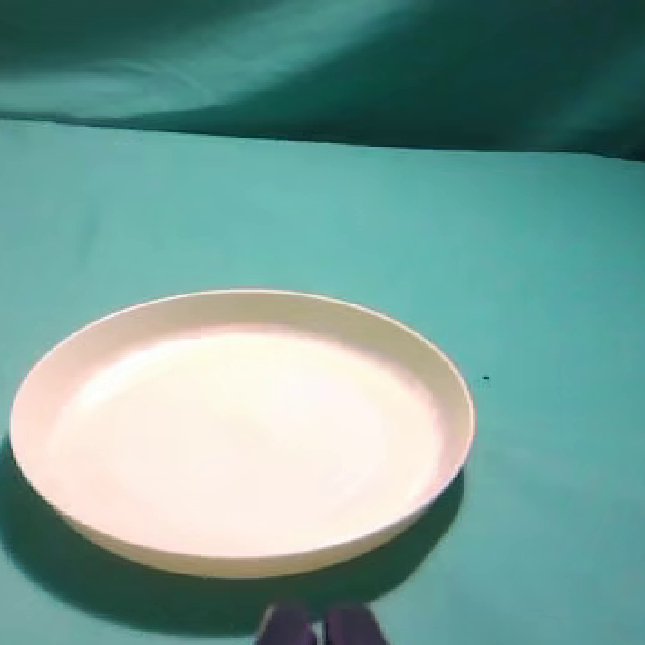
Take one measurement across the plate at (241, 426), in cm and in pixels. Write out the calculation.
Actual span ≈ 17.6 cm
Opposite edges: (9, 434), (473, 434)
Span in pixels = 473 − 9 = 464 px
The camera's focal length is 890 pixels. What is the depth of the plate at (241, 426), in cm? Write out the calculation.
Distance = focal length × actual span / span in pixels = 890 × 17.6 / 464 = 33.8 cm
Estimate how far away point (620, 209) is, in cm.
56.4
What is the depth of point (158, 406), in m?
0.381
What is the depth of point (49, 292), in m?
0.462
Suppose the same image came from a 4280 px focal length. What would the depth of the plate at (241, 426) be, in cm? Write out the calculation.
Distance = focal length × actual span / span in pixels = 4280 × 17.6 / 464 = 162.3 cm
